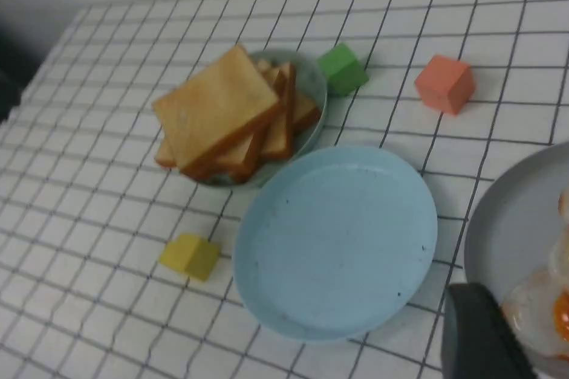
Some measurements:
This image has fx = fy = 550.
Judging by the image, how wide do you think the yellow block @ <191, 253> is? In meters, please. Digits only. 0.048
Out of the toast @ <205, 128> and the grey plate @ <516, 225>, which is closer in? grey plate
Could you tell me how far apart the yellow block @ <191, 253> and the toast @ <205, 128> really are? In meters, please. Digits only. 0.121
